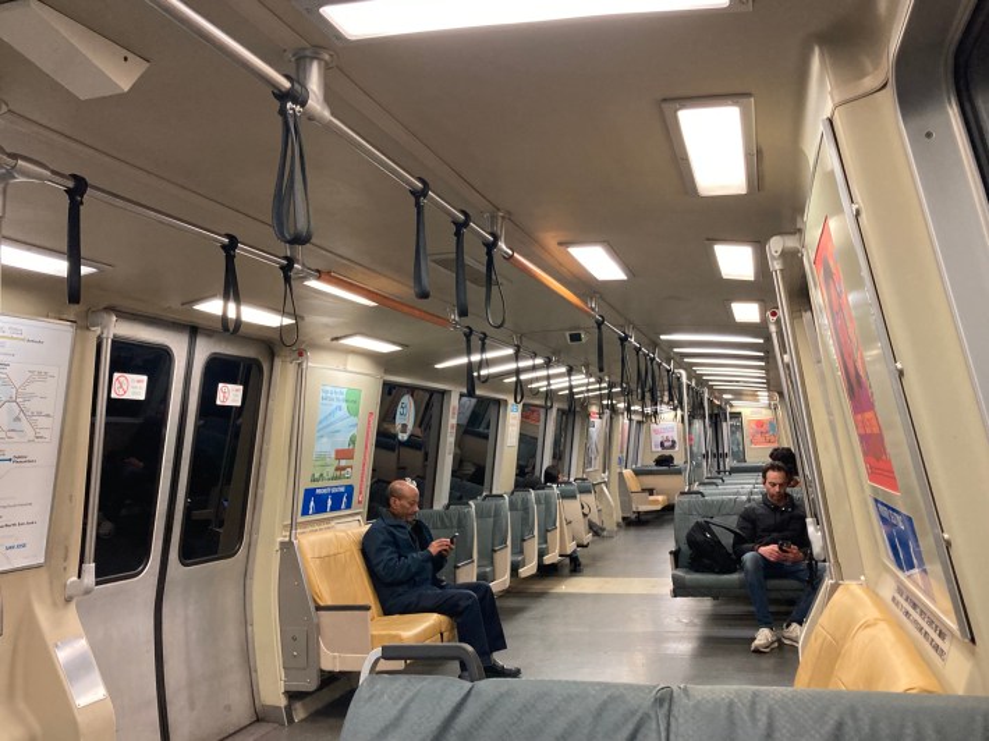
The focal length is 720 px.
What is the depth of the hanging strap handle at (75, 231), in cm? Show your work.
Opposite edges: (77, 174), (69, 305)
Real size ≈ 39.3 cm
Size in pixels = √((77 - 69)² + (305 - 174)²) = 131 px
Distance from the camera = focal length · real size / size in pixels = 720 · 39.3 / 131 = 216.0 cm
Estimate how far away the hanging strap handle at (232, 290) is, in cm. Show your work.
Opposite edges: (228, 234), (231, 334)
Real size ≈ 38.2 cm
Size in pixels = √((231 - 228)² + (334 - 234)²) = 100 px
Distance from the camera = focal length · real size / size in pixels = 720 · 38.2 / 100 = 275.0 cm
